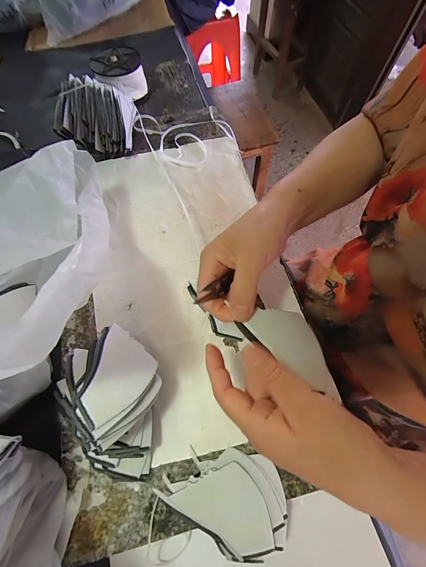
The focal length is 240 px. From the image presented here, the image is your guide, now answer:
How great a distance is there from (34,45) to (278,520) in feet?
3.37

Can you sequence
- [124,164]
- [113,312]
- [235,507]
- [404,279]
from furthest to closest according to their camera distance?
[124,164]
[113,312]
[404,279]
[235,507]

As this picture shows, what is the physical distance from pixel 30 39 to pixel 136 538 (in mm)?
1004

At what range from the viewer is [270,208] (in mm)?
229

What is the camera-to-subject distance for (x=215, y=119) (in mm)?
447

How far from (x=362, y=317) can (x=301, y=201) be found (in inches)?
7.16

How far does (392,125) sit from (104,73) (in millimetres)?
478

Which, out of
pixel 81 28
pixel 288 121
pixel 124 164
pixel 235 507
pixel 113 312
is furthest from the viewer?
pixel 288 121

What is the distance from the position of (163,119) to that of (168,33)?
1.284 ft

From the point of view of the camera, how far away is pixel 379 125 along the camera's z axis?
26.5 cm

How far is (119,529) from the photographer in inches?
8.93

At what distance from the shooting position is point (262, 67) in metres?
1.75

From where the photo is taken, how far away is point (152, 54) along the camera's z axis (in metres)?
0.66

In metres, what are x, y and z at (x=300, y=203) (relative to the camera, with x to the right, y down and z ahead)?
(0.091, -0.083, 0.256)

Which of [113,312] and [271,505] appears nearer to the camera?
[271,505]

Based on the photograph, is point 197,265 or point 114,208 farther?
point 114,208

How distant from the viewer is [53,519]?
8.64 inches

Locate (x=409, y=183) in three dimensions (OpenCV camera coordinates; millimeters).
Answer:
(208, -106, 259)

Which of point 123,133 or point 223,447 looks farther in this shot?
point 123,133

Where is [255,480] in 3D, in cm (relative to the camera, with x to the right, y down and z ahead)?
(4.1, 18.9, 23.4)

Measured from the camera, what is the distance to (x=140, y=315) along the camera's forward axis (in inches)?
12.11

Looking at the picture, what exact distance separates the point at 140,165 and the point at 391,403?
50.6 centimetres

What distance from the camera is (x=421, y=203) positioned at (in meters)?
0.23
